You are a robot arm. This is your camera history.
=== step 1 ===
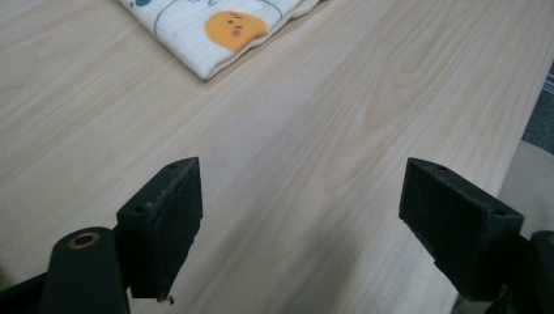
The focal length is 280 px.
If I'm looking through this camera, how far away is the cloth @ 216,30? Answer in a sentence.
The cloth @ 216,30 sits about 6.4 inches away.

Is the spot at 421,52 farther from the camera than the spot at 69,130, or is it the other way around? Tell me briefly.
The spot at 421,52, I'd say.

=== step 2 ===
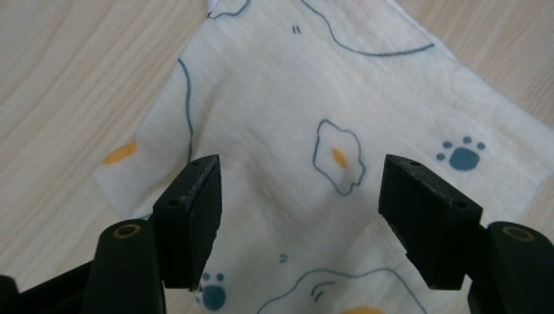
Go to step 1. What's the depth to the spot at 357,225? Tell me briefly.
5.1 inches, roughly.

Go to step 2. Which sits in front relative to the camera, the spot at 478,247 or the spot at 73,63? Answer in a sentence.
That's the spot at 478,247.

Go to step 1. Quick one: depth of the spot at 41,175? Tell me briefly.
Maybe 5.3 inches.

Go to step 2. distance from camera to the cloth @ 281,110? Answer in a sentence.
Its depth is about 5.4 inches.

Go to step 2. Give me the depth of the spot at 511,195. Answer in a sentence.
I'd say 5.0 inches.

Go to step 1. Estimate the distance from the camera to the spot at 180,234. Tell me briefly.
Looks like 3.1 inches.

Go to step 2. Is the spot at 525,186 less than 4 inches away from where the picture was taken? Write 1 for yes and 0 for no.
0

